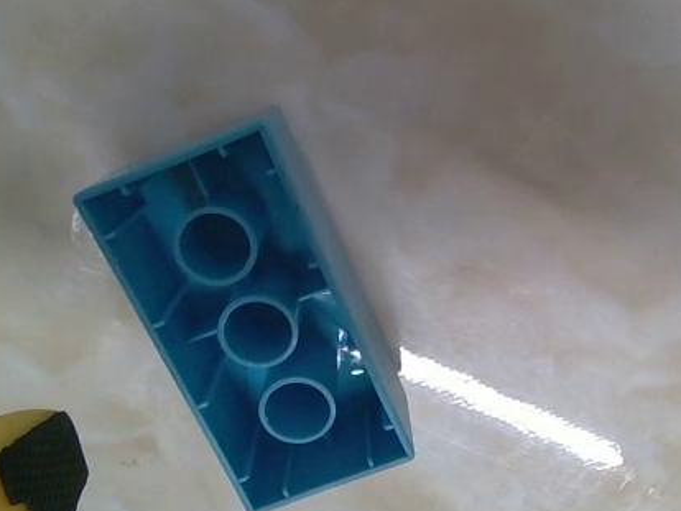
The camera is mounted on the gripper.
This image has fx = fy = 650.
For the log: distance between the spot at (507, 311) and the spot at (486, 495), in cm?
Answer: 4.5
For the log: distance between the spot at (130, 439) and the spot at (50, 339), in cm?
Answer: 2.7
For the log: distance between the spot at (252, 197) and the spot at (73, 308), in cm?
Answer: 4.7
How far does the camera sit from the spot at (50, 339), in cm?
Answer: 13.3
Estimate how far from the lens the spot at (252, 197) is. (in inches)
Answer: 4.3
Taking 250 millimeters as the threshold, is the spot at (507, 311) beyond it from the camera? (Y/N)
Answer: N
